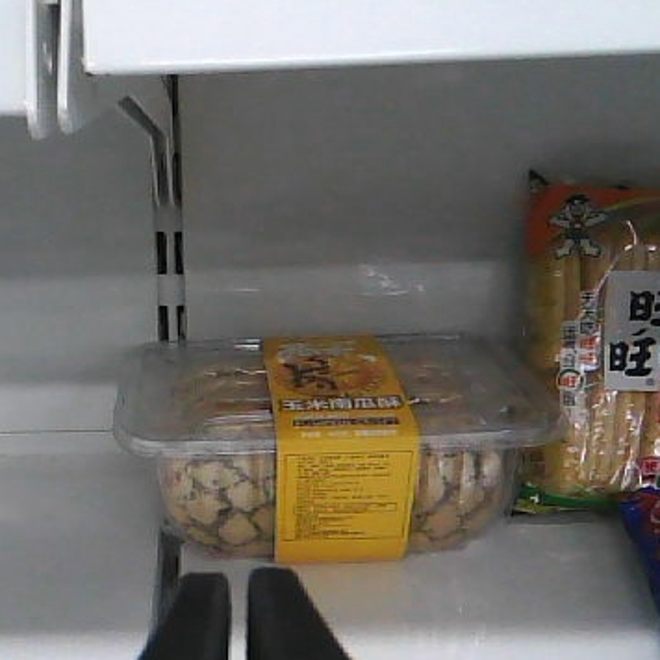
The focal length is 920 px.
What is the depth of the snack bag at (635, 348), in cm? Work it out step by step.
Physical span ≈ 18.2 cm
Endpoints: (632, 489), (640, 189)
Span in pixels = √((640 − 632)² + (489 − 189)²) = 300 px
Distance = focal length × physical span ÷ span in pixels = 920 × 18.2 ÷ 300 = 55.8 cm
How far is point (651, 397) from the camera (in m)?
0.56
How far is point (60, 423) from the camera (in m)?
0.65
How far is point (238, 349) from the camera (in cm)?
60.3
